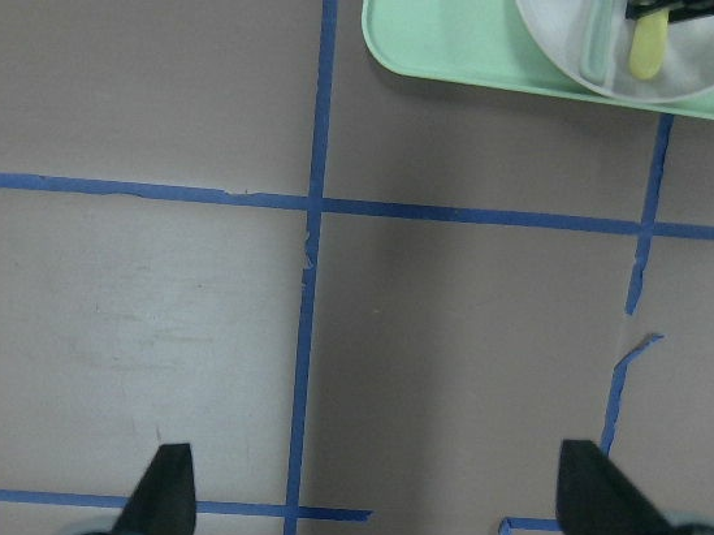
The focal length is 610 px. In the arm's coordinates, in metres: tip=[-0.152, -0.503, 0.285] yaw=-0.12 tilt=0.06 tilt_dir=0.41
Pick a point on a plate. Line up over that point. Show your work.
Plate: pixel (700, 59)
Going straight down, the gripper lands at: (336, 294)
Gap right in the picture: about 0.245 m
Gap up in the picture: about 0.156 m
Picture right, in the arm's axes = (cos(yaw), sin(yaw)) = (cos(-0.12), sin(-0.12)) = (0.993, -0.120)
Picture up, in the arm's axes = (-sin(yaw), cos(yaw)) = (0.120, 0.993)
Move = gap right * picture right + gap up * picture up = 0.245 * (0.993, -0.120) + 0.156 * (0.120, 0.993) = (0.262, 0.126) m
New position = tip + move = (-0.152, -0.503) + (0.262, 0.126) = (0.110, -0.377) m
Distance to move = sqrt(0.262^2 + 0.126^2) = 0.291 m
Lined up before the move (within 0.02 m)? 0.291 >= 0.02, so no
